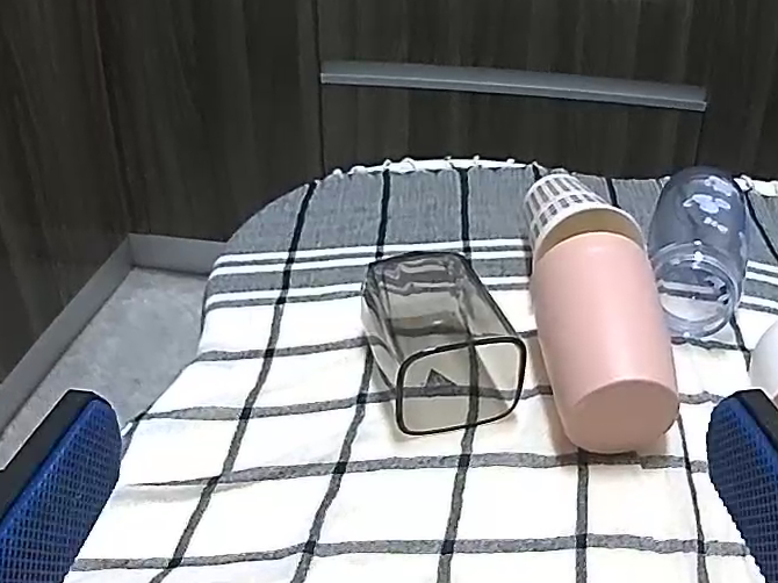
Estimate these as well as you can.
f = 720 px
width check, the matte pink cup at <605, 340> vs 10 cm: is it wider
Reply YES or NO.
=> NO
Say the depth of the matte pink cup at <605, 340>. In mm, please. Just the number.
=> 335
